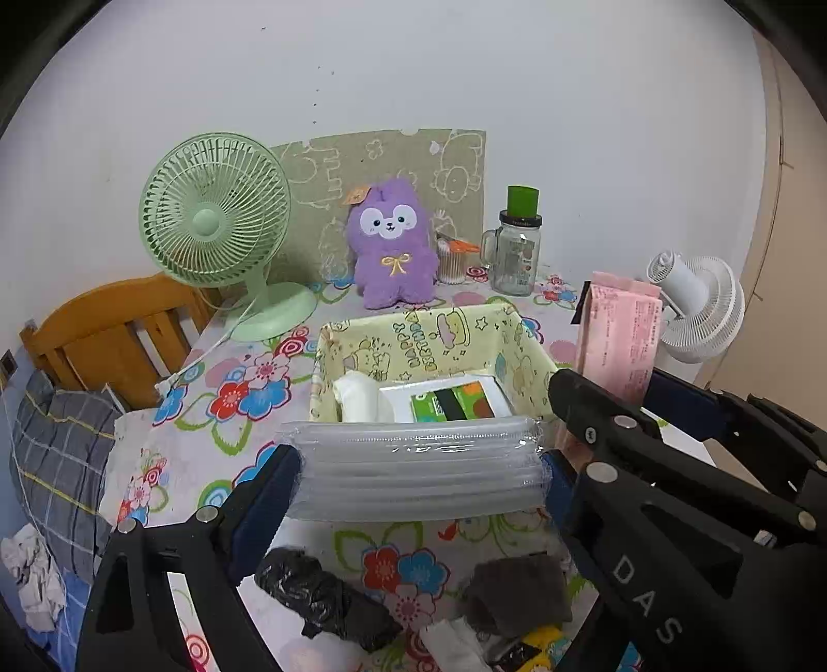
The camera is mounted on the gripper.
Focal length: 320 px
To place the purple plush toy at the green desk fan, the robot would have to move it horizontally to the left in the image.
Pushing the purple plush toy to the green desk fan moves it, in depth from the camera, closer
